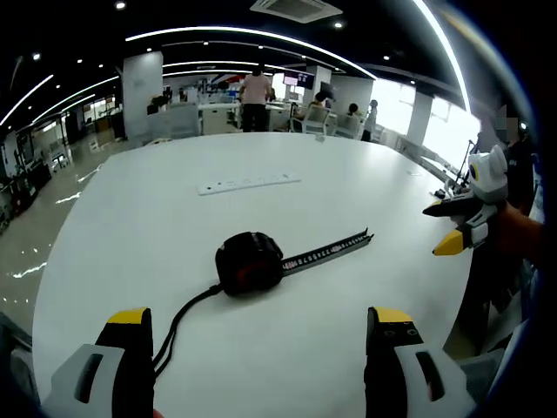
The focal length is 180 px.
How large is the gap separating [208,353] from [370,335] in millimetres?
192

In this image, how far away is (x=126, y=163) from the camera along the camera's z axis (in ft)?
1.897

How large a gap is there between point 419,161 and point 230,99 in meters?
5.035

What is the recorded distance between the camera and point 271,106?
3323mm

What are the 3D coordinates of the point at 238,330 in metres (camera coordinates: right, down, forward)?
(-0.037, 0.140, 0.206)

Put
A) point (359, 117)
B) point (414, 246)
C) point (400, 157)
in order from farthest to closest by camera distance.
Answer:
point (359, 117)
point (400, 157)
point (414, 246)

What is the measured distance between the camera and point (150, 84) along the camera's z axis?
2.968 meters

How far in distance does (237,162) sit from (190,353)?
1.857 feet

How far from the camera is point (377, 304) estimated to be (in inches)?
9.55

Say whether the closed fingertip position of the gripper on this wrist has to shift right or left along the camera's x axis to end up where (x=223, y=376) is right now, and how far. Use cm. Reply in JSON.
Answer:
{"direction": "left", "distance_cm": 5.6}

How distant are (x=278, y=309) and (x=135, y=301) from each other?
0.710 feet

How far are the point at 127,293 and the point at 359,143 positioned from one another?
4.962ft

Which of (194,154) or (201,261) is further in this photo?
(194,154)

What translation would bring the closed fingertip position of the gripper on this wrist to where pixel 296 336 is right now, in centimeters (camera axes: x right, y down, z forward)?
(3.3, 9.2, 9.0)

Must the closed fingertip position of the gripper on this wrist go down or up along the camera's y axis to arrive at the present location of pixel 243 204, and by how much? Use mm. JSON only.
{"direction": "up", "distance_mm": 97}

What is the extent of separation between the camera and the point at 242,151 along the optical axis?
2.272 ft

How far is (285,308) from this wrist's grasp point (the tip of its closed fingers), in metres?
0.138

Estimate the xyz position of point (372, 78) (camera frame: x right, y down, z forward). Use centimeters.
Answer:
(319.7, -433.3, 366.2)

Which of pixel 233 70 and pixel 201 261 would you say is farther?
pixel 233 70

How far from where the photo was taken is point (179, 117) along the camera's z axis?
868mm

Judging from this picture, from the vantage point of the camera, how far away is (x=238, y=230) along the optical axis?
349 mm

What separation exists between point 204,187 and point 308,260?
320 millimetres

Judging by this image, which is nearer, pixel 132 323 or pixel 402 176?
pixel 132 323

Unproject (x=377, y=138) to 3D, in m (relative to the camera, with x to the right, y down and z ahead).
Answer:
(3.096, -2.354, 4.176)

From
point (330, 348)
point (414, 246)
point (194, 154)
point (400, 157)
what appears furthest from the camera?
point (400, 157)

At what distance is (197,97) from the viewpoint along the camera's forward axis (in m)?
3.992

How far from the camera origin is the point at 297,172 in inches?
22.88
